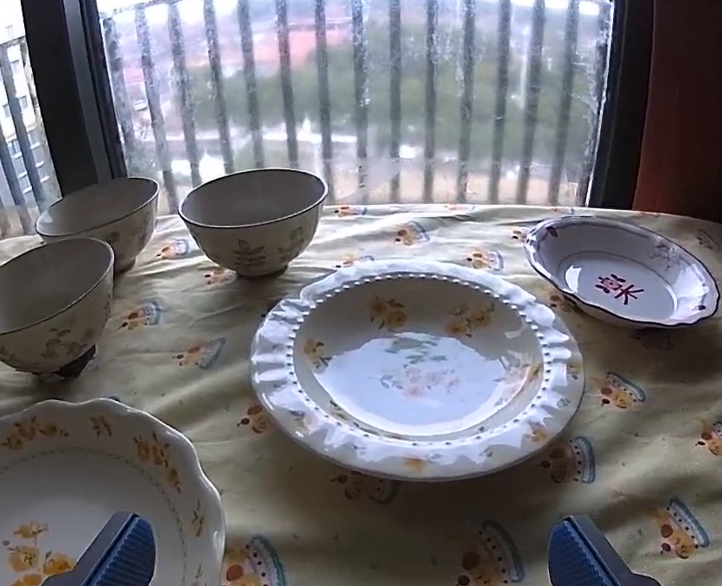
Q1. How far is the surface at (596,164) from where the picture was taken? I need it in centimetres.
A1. It's roughly 74 centimetres from the lens.

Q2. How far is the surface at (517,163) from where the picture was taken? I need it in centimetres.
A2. It's roughly 76 centimetres from the lens.

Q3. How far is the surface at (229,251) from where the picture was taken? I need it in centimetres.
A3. It's roughly 41 centimetres from the lens.

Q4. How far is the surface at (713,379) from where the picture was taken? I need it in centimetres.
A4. It's roughly 34 centimetres from the lens.

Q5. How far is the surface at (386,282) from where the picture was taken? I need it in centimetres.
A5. It's roughly 39 centimetres from the lens.

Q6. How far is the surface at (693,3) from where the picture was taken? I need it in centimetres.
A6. It's roughly 45 centimetres from the lens.

